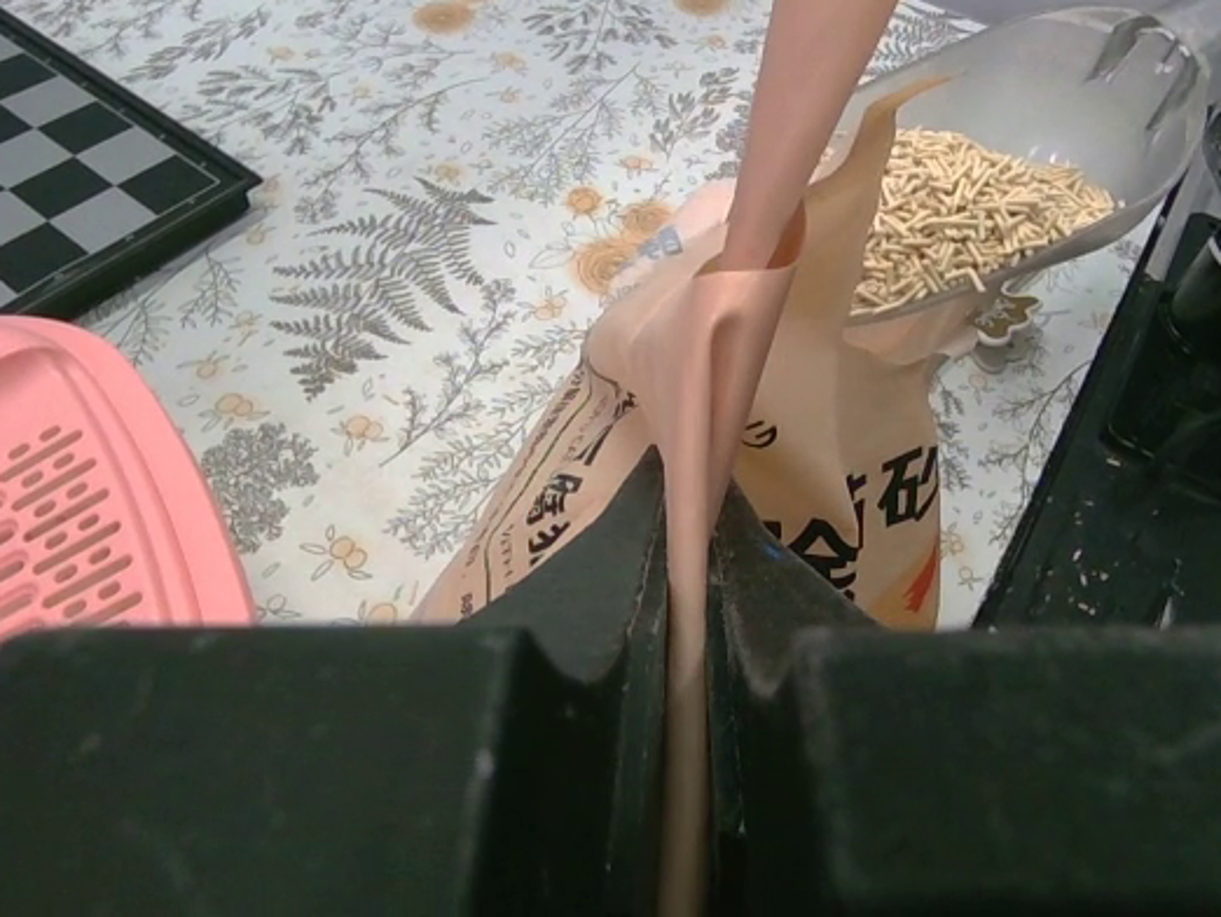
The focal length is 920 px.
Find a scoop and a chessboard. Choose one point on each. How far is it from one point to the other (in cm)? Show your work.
Scoop: pixel (1107, 92), depth ≈ 22.6 cm
Chessboard: pixel (90, 190), depth ≈ 46.0 cm
Difference in the image plane ≈ 41.1 cm
Depth difference = 46.0 - 22.6 = 23.4 cm
Straight-line distance = √(difference in the image plane² + depth difference²) = √(41.1² + 23.4²) = 47.3 cm
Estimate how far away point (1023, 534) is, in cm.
41.0
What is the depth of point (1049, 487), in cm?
42.4
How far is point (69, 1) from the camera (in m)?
0.599
